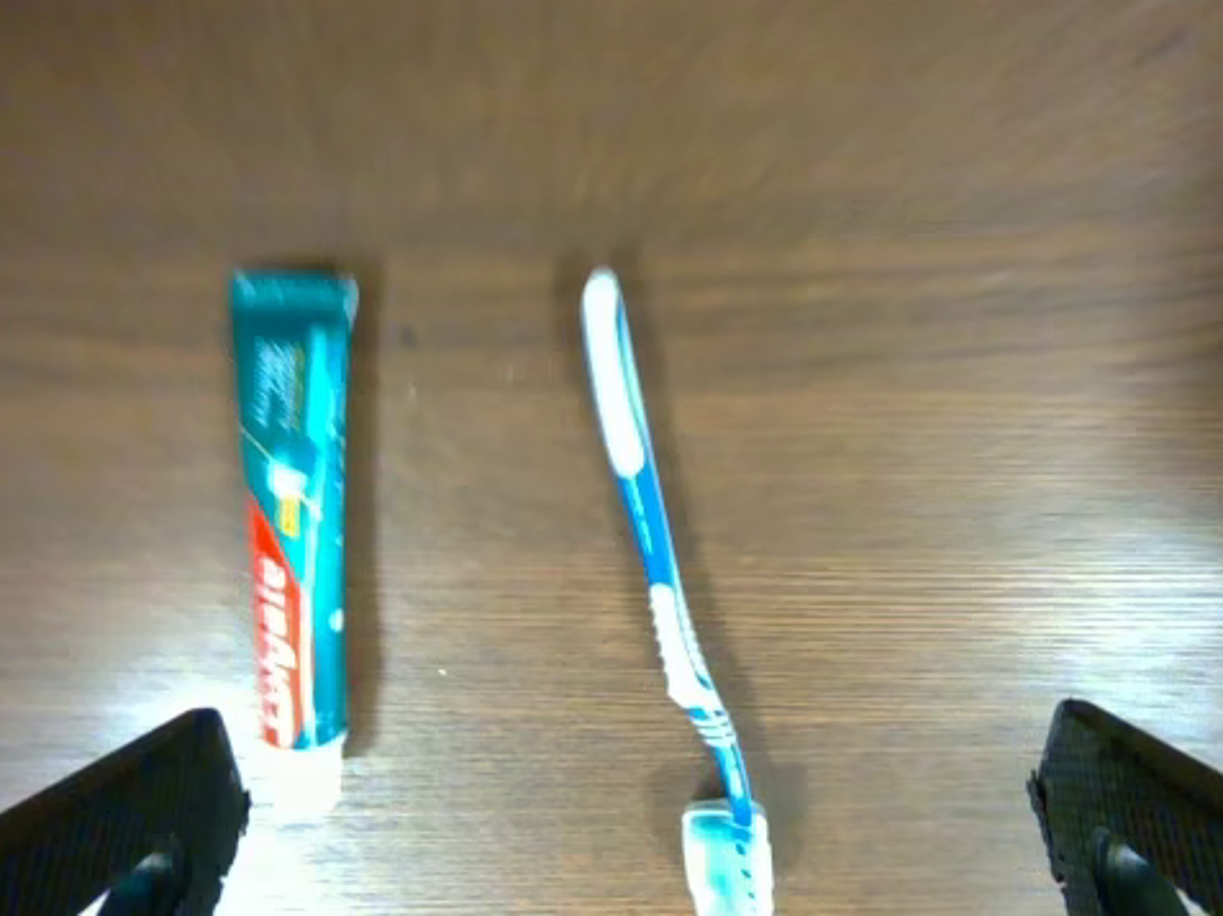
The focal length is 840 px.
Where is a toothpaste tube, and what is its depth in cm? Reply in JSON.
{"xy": [293, 309], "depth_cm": 20.1}
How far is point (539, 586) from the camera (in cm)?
22.8
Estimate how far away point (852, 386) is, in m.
0.210
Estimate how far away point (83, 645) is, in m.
0.238
